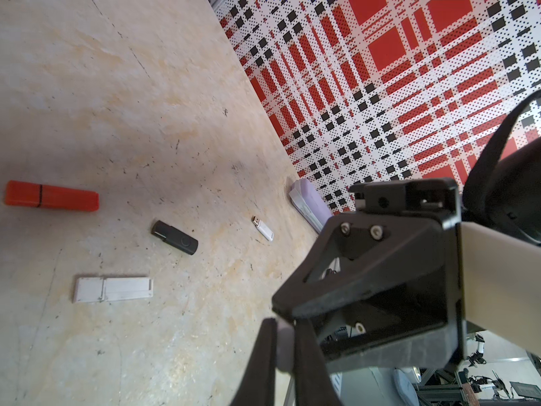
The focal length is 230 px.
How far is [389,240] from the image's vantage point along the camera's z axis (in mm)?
108

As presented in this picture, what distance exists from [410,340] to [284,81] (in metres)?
0.70

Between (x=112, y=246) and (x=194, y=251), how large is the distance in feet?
0.28

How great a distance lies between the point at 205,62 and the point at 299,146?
358 millimetres

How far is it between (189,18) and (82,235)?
0.48 metres

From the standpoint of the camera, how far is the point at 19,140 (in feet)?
0.65

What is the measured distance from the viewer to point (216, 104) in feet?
1.49

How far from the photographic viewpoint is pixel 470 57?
0.51m

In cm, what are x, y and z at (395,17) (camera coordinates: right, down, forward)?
(30.4, -42.2, 53.1)

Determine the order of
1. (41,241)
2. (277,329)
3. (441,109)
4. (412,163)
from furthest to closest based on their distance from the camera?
1. (412,163)
2. (441,109)
3. (41,241)
4. (277,329)

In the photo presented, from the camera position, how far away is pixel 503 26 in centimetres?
46.7

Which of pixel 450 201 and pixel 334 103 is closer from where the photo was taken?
pixel 450 201

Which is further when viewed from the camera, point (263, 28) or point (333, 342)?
point (263, 28)

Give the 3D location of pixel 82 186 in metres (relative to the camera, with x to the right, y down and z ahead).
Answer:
(-0.173, -0.014, 0.222)

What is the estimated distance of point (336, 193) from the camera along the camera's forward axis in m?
0.74

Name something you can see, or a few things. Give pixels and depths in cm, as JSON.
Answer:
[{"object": "capped white drive", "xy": [112, 289], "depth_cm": 20.7}, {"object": "black drive", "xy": [174, 238], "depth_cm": 27.0}, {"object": "orange drive", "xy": [51, 200], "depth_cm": 19.5}]

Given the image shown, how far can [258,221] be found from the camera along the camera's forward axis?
0.42 meters

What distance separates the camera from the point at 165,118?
332mm
